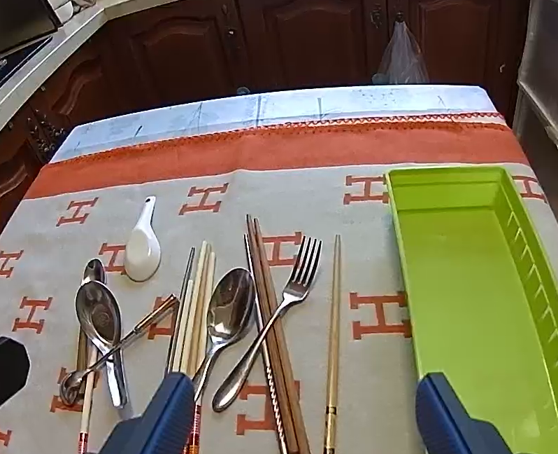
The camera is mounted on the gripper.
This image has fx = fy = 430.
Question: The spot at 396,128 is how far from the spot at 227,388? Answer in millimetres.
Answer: 362mm

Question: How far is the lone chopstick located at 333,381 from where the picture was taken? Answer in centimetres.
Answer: 29.3cm

